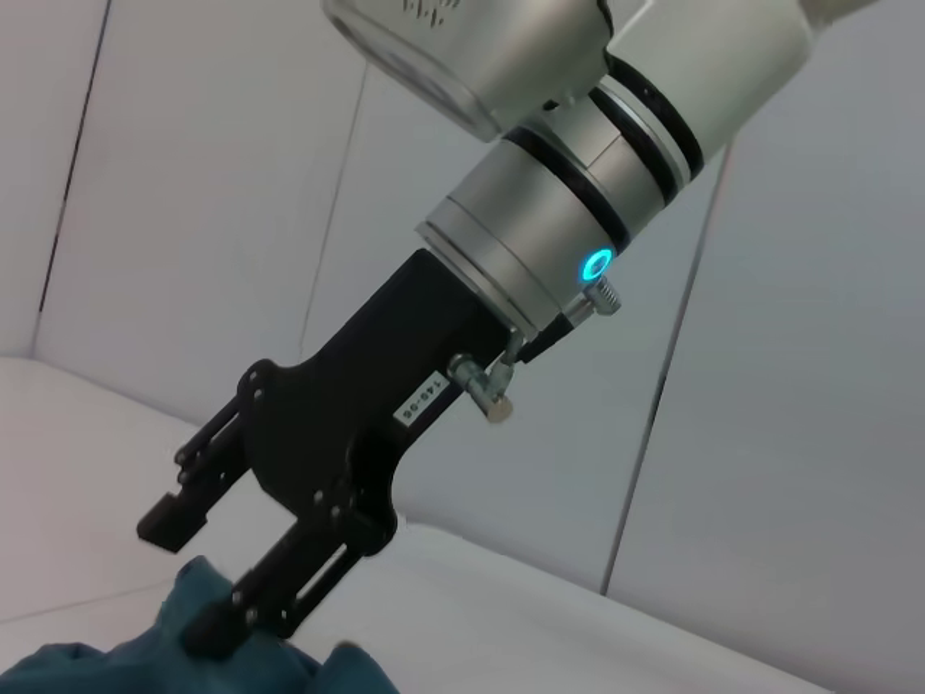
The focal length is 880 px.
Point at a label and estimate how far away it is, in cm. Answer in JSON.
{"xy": [428, 391], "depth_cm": 28.8}
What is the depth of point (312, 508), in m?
0.29
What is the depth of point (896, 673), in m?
0.67
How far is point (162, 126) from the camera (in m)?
1.03
